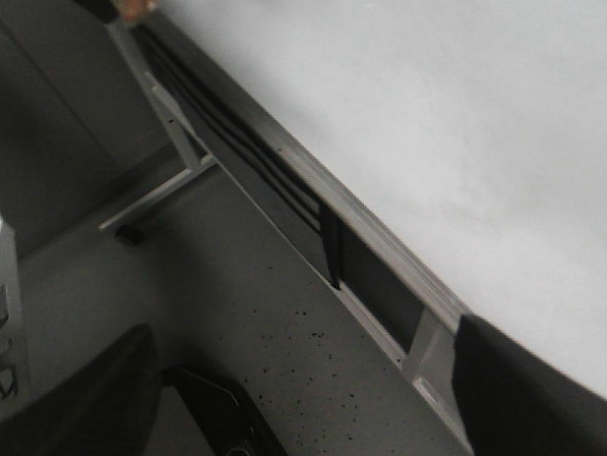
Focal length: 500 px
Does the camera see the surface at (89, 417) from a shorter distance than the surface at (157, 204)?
Yes
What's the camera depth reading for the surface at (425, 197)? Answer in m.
0.306 metres
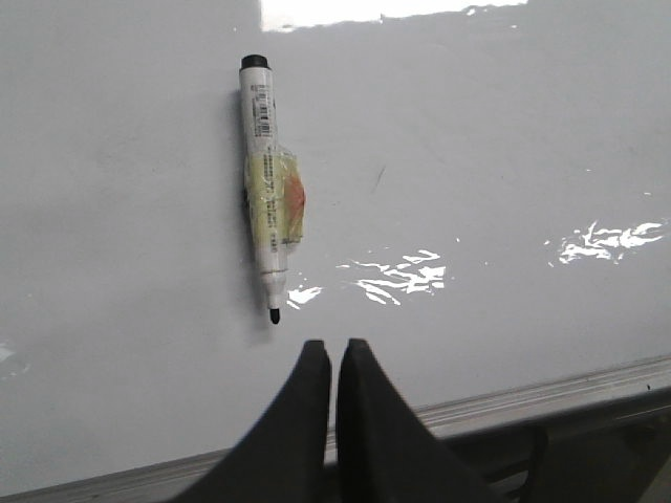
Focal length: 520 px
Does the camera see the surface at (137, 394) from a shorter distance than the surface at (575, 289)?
Yes
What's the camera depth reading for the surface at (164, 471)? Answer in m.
0.254 metres
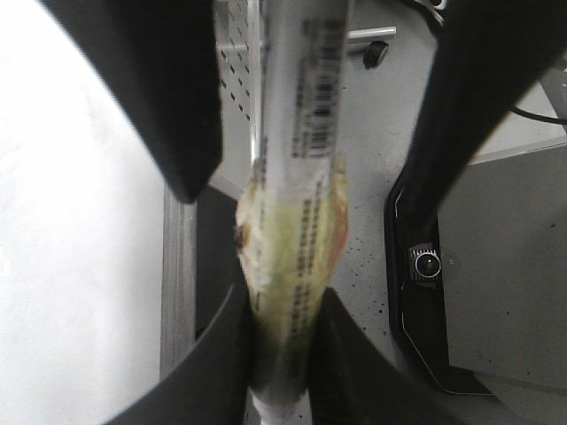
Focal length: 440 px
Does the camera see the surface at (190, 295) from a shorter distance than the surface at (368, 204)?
Yes
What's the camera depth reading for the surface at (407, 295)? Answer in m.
0.917 metres
